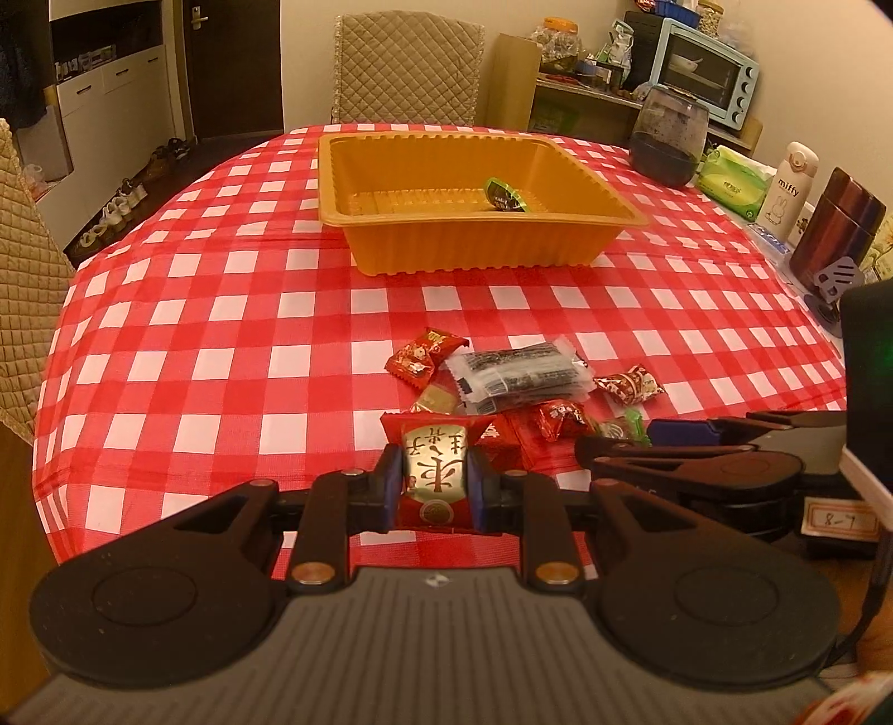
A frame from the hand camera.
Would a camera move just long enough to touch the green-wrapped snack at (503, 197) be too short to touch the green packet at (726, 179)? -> yes
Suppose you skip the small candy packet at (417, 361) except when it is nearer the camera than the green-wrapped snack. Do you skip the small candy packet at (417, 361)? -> no
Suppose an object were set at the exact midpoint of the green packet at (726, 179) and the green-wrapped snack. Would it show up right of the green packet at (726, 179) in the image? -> no
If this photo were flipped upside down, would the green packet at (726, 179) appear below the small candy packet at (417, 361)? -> yes
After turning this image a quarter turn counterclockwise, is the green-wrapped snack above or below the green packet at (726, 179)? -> below
